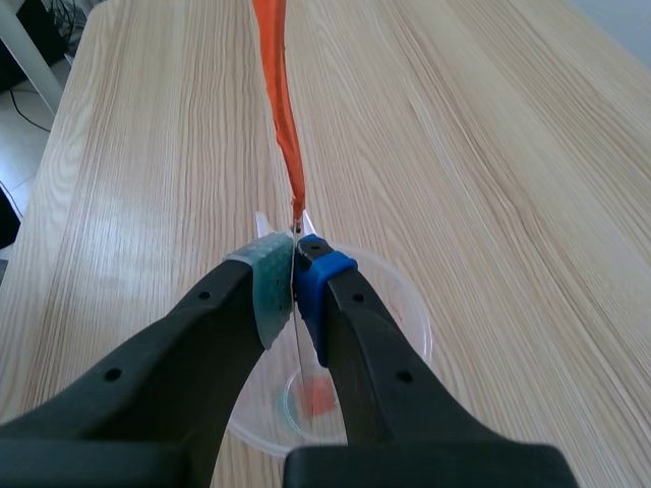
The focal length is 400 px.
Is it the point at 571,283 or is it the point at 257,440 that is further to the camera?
the point at 571,283

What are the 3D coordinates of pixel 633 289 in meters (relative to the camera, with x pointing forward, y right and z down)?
(0.268, 0.206, 0.032)

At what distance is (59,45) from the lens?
166.6 centimetres

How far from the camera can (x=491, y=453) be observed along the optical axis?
4.5 centimetres

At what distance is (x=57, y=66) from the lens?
167.8 cm

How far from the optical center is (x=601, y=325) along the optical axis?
0.254m

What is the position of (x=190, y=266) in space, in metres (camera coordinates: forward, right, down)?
(0.287, -0.102, 0.018)

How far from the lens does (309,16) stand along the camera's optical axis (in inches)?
19.06

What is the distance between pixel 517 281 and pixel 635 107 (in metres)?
0.247

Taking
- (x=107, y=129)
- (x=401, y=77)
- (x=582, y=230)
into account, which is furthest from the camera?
(x=401, y=77)

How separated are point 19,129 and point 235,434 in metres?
1.819

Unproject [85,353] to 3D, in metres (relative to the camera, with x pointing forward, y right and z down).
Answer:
(0.252, -0.158, 0.071)

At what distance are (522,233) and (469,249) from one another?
0.045 meters

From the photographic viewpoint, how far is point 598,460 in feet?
0.692

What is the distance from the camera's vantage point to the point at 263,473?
0.695ft

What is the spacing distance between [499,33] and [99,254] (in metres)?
0.474

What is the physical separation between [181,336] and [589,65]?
500 millimetres

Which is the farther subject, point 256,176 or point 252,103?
point 252,103

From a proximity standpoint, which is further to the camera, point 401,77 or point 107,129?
point 401,77

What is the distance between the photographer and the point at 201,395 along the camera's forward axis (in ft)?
0.265

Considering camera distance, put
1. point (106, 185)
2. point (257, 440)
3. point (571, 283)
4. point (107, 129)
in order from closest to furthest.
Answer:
point (257, 440)
point (571, 283)
point (106, 185)
point (107, 129)

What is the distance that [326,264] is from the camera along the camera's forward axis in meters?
0.103

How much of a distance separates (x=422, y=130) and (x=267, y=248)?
0.290m
